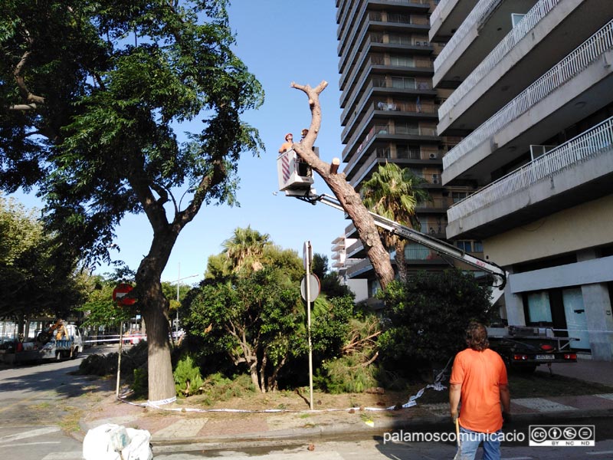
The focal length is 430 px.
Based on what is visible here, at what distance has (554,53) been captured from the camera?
17.2 metres

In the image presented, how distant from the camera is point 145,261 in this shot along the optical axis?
10062 millimetres

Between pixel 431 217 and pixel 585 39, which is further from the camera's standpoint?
pixel 431 217

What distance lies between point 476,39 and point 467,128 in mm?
4808

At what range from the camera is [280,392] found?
10.1 meters

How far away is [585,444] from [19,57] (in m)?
13.2

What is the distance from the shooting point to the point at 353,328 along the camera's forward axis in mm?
10422

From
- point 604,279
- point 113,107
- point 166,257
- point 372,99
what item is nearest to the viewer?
point 113,107

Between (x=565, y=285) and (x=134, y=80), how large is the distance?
1689cm

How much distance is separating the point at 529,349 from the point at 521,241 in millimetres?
9623

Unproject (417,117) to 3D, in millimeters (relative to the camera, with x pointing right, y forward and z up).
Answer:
(11982, 46375, 12148)

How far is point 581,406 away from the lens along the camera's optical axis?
829 cm

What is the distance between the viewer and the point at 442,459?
555cm

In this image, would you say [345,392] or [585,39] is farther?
[585,39]

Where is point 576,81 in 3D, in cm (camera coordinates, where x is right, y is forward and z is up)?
(929, 1473, 510)

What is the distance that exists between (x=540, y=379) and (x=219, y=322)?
834 cm

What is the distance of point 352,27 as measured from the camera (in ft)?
176

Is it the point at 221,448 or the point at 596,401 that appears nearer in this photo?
the point at 221,448

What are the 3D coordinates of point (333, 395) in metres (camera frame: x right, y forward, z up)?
(0.61, 9.61, -3.72)

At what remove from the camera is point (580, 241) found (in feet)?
52.5

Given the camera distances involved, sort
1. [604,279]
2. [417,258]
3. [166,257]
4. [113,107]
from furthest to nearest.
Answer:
1. [417,258]
2. [604,279]
3. [166,257]
4. [113,107]

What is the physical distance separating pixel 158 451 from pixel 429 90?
1851 inches

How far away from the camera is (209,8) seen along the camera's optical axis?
10.8 m
